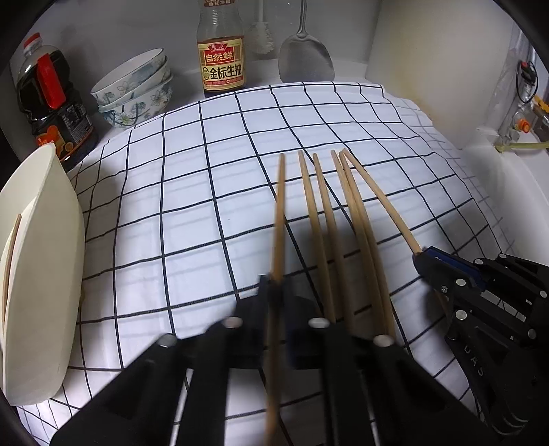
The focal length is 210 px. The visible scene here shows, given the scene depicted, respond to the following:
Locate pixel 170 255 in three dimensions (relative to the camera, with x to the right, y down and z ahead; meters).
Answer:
(-0.075, 0.019, 0.138)

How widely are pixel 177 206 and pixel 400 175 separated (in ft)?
0.703

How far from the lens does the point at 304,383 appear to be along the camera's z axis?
0.098 m

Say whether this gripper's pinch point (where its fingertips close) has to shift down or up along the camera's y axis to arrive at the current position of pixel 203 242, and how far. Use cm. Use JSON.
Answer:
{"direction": "up", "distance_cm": 2.6}

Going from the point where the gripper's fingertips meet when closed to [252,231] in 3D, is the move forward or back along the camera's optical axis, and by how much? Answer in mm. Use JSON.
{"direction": "forward", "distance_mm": 19}

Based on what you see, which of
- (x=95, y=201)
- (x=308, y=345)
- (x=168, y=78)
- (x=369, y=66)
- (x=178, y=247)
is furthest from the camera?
(x=369, y=66)

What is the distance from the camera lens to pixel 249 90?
0.748 feet

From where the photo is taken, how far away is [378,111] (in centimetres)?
24.7

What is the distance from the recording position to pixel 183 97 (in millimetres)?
272

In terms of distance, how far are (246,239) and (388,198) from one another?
130mm

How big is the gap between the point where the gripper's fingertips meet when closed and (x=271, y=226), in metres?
0.042

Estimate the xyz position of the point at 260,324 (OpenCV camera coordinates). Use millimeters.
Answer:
(-5, 38, 78)

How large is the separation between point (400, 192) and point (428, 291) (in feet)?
0.316

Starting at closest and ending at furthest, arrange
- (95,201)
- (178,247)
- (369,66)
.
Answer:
(178,247) → (95,201) → (369,66)

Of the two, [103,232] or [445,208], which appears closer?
[103,232]

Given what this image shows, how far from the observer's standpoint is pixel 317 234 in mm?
148

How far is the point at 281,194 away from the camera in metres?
0.167

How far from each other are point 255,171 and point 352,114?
0.170 m

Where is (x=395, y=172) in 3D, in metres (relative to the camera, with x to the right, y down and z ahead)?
(0.125, -0.059, 0.187)

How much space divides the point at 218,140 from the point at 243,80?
12.4 cm

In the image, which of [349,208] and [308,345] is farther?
[349,208]

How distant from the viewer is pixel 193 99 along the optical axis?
0.267 metres

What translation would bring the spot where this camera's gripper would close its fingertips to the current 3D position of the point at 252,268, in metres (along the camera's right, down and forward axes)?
(-0.014, -0.009, 0.005)

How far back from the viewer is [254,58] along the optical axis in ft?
0.903

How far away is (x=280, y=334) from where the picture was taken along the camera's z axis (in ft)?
0.372

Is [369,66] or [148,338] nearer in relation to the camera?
[148,338]

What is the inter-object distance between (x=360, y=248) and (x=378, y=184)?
7.5cm
